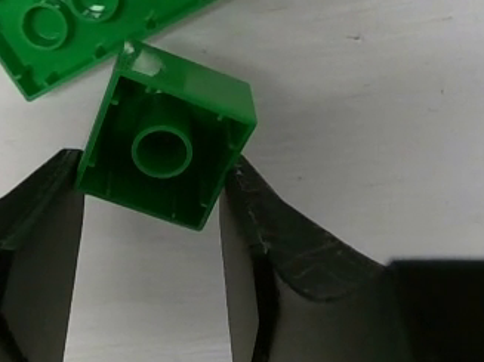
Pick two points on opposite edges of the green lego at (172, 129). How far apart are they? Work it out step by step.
Real span ~ 3.8 cm
Opposite edges: (143, 211), (196, 64)
Span in pixels = sqrt((196 - 143)**2 + (211 - 64)**2) = 156 px
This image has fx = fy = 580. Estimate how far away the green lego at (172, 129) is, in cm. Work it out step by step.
Depth = focal length * real span / span in pixels = 580 * 3.8 / 156 = 14.1 cm
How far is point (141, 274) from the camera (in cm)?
19.7
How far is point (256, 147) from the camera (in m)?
0.174
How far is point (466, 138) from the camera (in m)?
0.167
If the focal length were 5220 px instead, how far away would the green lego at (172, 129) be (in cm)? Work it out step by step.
Depth = focal length * real span / span in pixels = 5220 * 3.8 / 156 = 127.2 cm
